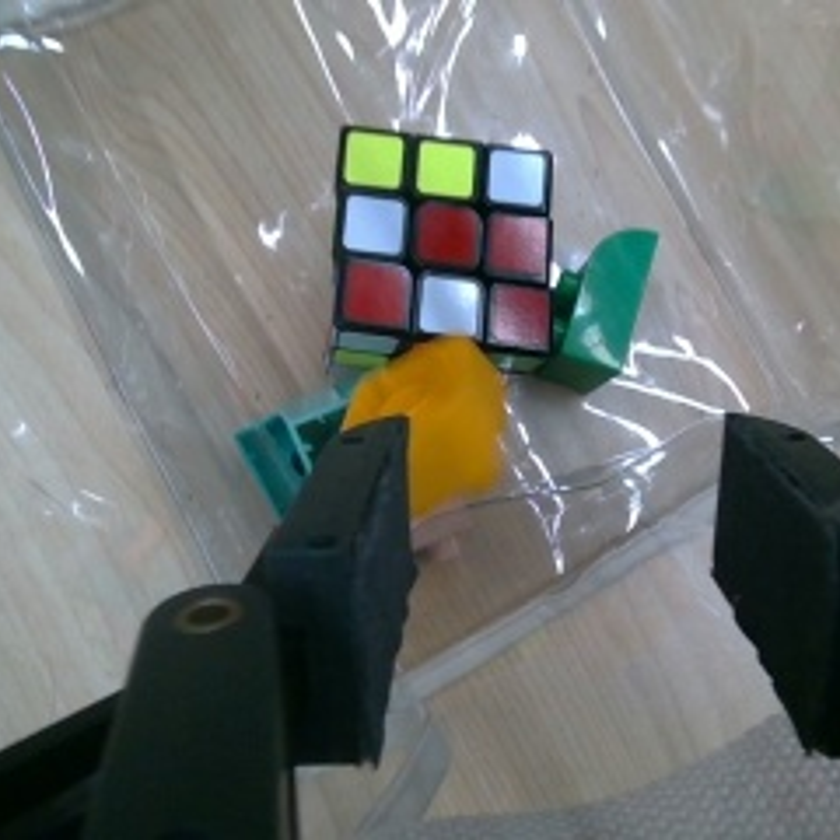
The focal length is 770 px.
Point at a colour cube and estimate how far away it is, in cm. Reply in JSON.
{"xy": [446, 201], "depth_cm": 19.5}
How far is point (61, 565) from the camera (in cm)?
21.7
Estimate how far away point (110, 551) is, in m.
0.220
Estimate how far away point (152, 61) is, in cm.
24.2
